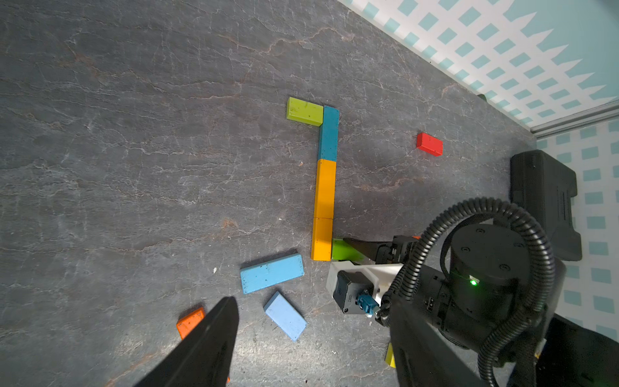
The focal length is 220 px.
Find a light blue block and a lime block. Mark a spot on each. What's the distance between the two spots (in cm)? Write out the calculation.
Light blue block: at (285, 316), depth ≈ 29.6 cm
Lime block: at (304, 110), depth ≈ 35.3 cm
Gap across the image ≈ 28.5 cm
Depth gap = 35.3 - 29.6 = 5.7 cm
Straight-line distance = sqrt(gap across the image^2 + depth gap^2) = sqrt(28.5^2 + 5.7^2) = 29.1 cm
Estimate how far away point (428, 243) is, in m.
0.164
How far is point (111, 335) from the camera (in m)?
0.238
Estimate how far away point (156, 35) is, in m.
0.298
